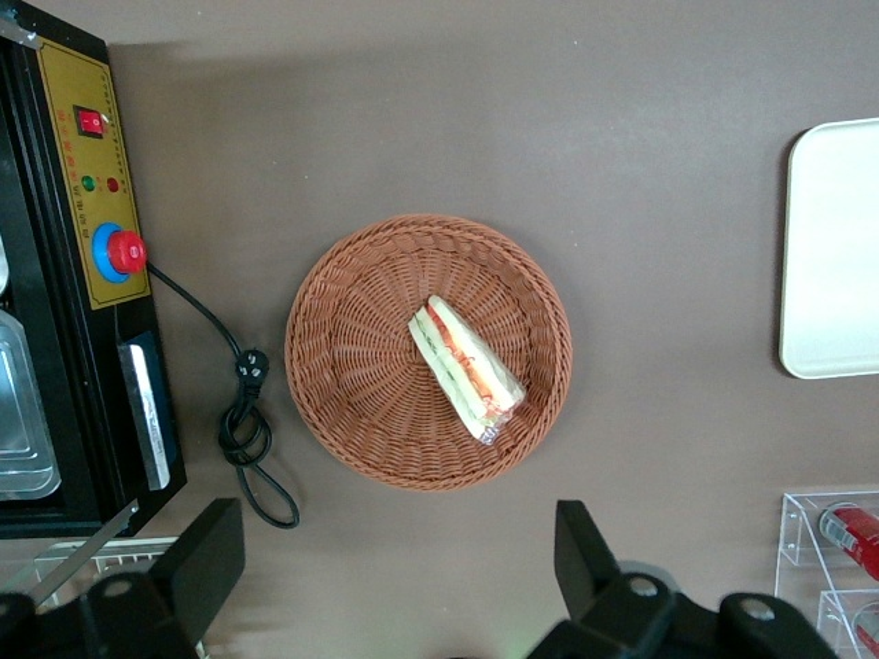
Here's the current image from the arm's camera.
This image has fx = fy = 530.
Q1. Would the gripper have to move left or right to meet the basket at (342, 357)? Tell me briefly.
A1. Left for the basket.

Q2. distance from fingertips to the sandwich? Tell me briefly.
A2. Approximately 34.1 cm.

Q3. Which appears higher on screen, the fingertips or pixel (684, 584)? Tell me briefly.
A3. In the 2D image, the fingertips appear higher than pixel (684, 584).

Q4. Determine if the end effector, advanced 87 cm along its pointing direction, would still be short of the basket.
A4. No

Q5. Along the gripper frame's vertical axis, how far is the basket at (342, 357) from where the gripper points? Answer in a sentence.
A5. Move the gripper 4.1 cm down.

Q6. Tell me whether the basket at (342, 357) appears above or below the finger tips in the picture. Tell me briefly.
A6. In the picture, the basket at (342, 357) is above the finger tips.

